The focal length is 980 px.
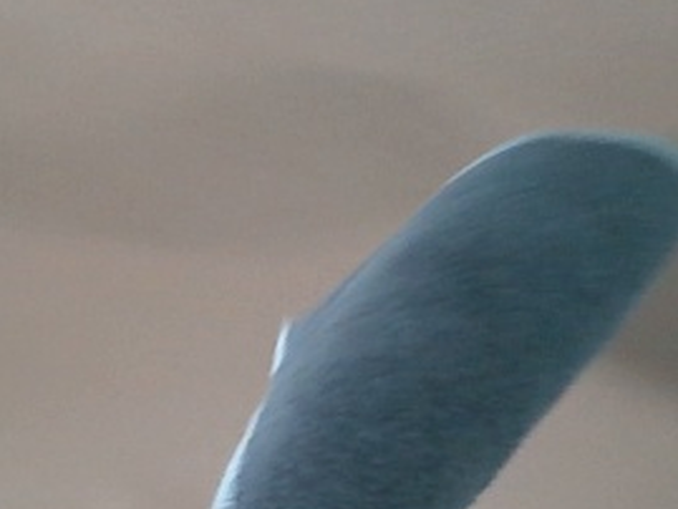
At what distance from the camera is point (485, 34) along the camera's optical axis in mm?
472

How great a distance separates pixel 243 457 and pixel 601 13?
1.078 feet

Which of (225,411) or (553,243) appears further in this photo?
(225,411)

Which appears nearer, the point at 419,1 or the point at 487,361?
the point at 487,361

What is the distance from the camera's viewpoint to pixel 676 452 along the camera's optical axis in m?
0.52

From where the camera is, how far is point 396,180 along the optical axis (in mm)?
509

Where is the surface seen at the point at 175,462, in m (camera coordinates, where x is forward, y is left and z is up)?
(0.628, 0.107, -0.137)

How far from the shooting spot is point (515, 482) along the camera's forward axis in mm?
553

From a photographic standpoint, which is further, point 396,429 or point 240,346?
point 240,346

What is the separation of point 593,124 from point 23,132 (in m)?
0.31

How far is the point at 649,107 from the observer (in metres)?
0.46

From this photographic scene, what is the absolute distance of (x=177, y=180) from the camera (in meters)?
0.55

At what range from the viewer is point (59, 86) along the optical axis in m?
0.55

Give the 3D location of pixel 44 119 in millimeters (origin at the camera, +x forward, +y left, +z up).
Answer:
(562, 171, 79)

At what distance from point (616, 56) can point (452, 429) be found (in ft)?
0.97

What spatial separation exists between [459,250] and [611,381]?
0.28 m

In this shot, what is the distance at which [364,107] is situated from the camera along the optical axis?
50.1 cm
